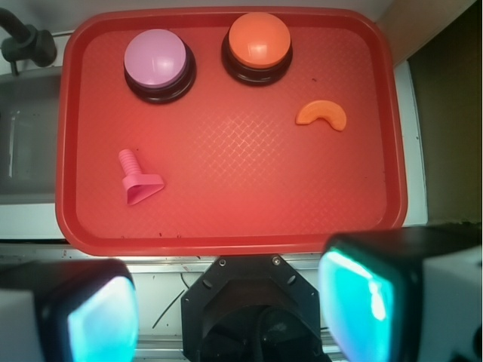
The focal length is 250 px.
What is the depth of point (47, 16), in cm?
29.3
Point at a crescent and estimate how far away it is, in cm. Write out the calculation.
Location: (322, 115)
Opposite edges: (299, 110), (346, 117)
Size in the image = sqrt((346 - 299)^2 + (117 - 110)^2) = 48 px
Real size: about 5.9 cm
Depth = focal length * real size / size in the image = 250 * 5.9 / 48 = 30.7 cm
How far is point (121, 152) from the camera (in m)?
0.285
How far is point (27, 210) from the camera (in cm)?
30.3
